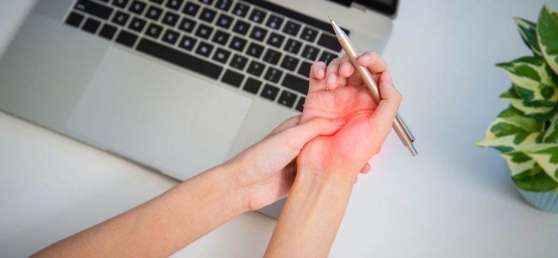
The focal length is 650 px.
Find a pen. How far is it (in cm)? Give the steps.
Position in the image: (373, 88)
Edge pixels: (329, 17), (416, 153)
Apparent size = sqrt((416 - 329)^2 + (153 - 17)^2) = 161 px
Real size: about 13.4 cm
Depth = focal length * real size / apparent size = 650 * 13.4 / 161 = 54.1 cm
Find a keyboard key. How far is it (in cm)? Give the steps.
Position in the image: (179, 58)
Edge pixels: (138, 43), (220, 73)
Apparent size = sqrt((220 - 138)^2 + (73 - 43)^2) = 87 px
Real size: about 8.8 cm
Depth = focal length * real size / apparent size = 650 * 8.8 / 87 = 65.7 cm
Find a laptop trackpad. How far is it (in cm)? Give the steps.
Position in the image: (157, 114)
Edge pixels: (83, 95), (236, 132)
Apparent size = sqrt((236 - 83)^2 + (132 - 95)^2) = 157 px
Real size: about 15.2 cm
Depth = focal length * real size / apparent size = 650 * 15.2 / 157 = 62.9 cm
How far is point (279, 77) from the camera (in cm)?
63.8
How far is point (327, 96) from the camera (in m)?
0.572
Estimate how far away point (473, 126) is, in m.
0.625
